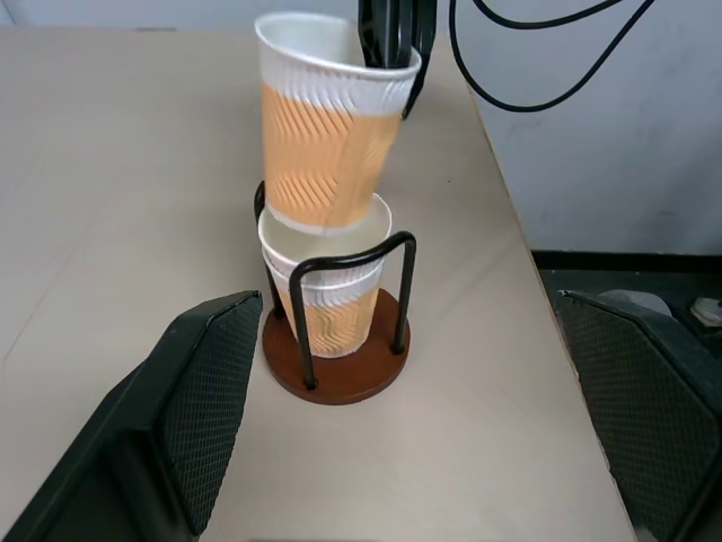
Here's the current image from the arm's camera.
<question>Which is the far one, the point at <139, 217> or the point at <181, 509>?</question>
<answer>the point at <139, 217></answer>
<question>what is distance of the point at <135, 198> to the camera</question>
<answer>roughly 41.6 cm</answer>
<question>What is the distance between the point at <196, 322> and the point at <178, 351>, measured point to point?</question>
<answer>roughly 0.8 cm</answer>
